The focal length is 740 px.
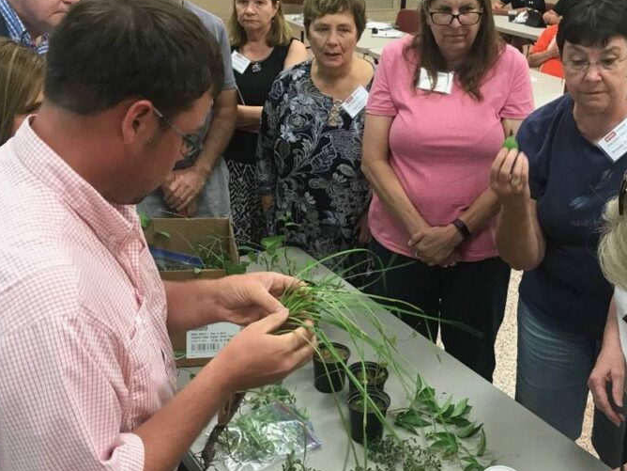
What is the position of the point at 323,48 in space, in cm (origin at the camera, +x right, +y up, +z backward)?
(4, 65, -261)

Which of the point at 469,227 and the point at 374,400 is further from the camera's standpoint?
the point at 469,227

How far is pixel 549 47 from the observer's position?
5.90m

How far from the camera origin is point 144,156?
1048mm

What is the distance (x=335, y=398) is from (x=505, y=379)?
169 cm

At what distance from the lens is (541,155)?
1.99 metres

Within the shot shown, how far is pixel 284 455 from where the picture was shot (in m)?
1.61

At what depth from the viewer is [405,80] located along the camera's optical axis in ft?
7.78

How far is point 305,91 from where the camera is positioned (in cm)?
264

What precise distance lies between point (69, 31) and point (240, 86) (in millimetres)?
2222

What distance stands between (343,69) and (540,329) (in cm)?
117

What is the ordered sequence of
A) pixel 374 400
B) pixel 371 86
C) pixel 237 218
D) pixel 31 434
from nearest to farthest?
pixel 31 434
pixel 374 400
pixel 371 86
pixel 237 218

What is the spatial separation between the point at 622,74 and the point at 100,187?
1.40 meters

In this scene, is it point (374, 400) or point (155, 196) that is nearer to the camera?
point (374, 400)

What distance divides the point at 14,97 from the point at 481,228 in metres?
1.41

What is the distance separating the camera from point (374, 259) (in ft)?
8.34

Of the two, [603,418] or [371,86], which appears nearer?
[603,418]

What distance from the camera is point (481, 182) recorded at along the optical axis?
2338 mm

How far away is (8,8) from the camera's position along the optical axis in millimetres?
2332

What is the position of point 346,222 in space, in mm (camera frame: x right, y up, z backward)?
(120, 47, -2647)

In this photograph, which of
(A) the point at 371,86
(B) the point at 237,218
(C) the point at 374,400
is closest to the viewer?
(C) the point at 374,400

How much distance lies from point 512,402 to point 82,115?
1.21 m

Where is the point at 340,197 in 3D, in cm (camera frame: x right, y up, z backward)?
(10, 13, -262)
